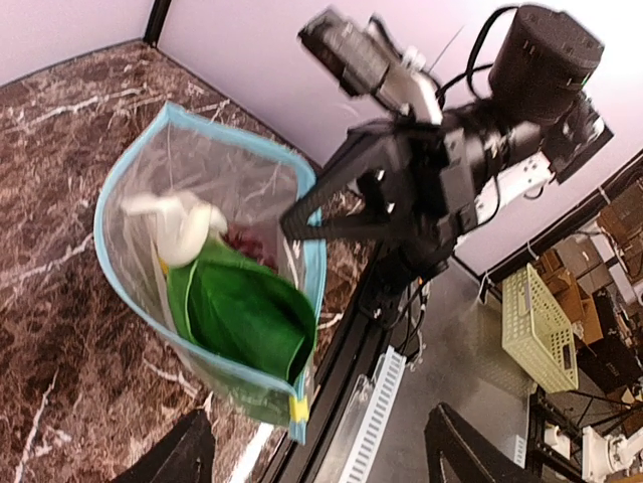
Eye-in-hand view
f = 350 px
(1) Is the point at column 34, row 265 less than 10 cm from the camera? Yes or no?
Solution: no
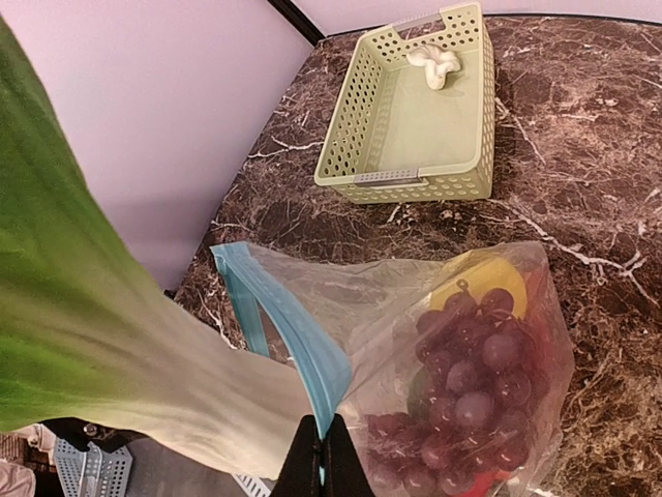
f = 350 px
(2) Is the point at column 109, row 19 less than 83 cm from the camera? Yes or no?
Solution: yes
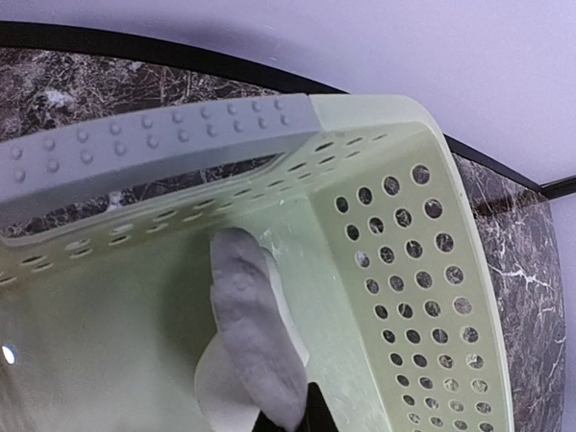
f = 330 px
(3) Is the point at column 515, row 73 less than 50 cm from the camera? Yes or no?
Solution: yes
